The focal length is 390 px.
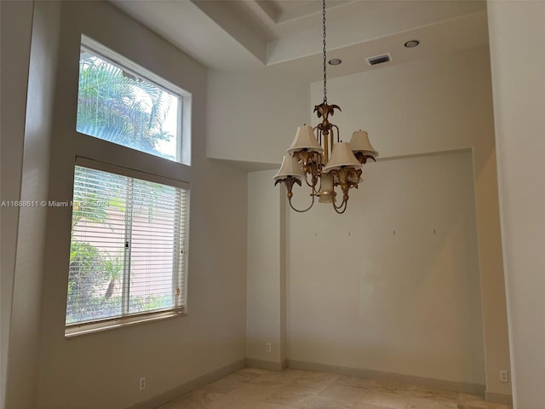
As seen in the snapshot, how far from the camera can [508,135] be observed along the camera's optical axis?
56.3 inches

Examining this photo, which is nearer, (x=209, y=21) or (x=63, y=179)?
(x=63, y=179)

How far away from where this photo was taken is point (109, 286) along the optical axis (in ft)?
11.1

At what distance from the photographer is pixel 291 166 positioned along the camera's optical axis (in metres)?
2.97

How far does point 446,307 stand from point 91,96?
13.6 ft

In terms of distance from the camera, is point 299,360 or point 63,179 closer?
point 63,179

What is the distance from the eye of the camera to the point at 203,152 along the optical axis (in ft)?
15.2

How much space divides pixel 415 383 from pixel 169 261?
304 cm

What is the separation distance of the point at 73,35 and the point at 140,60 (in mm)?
744

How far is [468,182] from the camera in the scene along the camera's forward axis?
4.32m

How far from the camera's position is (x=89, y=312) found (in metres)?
3.21

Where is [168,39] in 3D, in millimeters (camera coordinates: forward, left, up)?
(4105, 1106, 1748)

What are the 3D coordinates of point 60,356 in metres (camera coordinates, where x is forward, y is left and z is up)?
(2.90, 1.59, -1.14)

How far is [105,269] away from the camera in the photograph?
11.0 feet

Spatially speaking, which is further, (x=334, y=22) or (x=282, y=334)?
(x=282, y=334)

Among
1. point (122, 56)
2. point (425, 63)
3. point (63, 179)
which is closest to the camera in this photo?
point (63, 179)

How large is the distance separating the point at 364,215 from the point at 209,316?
2.23m

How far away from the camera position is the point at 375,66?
14.9 feet

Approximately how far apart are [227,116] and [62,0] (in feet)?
7.13

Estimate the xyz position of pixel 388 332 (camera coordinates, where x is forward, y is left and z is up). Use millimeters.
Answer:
(4523, -1358, -1498)

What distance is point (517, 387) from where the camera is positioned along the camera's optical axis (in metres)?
1.61

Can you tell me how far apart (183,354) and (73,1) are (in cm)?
346

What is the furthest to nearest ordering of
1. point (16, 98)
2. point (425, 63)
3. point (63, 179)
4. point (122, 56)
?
point (425, 63) → point (122, 56) → point (63, 179) → point (16, 98)
